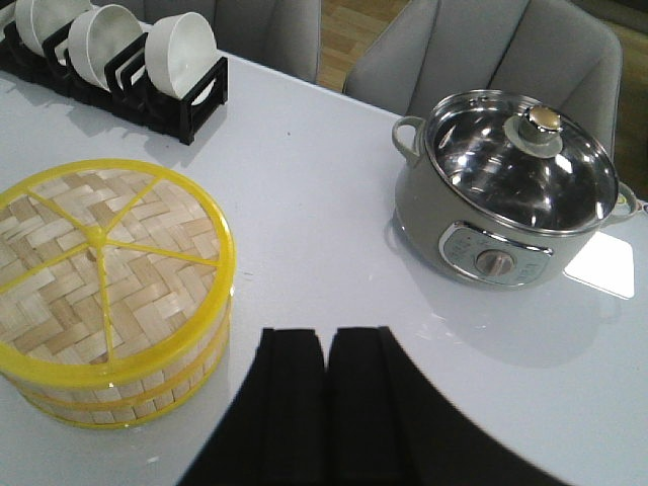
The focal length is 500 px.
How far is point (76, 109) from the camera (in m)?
0.72
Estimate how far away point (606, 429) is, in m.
0.57
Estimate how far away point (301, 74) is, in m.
0.86
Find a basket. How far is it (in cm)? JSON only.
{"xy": [117, 248], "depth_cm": 41.3}
